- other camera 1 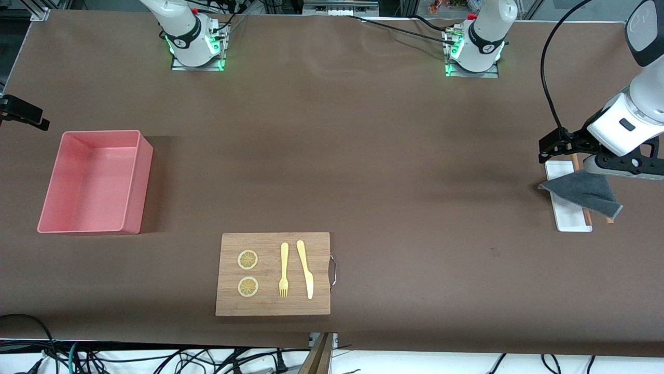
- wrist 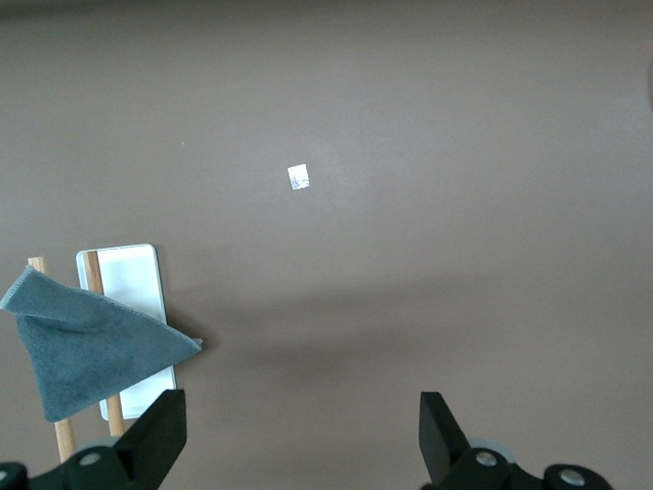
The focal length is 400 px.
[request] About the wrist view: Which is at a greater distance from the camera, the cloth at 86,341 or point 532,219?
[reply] point 532,219
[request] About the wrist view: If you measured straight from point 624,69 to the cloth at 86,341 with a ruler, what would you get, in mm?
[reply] approximately 742 millimeters
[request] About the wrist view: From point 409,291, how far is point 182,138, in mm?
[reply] approximately 369 millimeters
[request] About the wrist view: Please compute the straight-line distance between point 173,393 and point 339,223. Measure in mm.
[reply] approximately 409 millimeters
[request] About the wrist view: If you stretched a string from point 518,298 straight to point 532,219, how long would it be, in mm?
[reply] approximately 110 millimeters
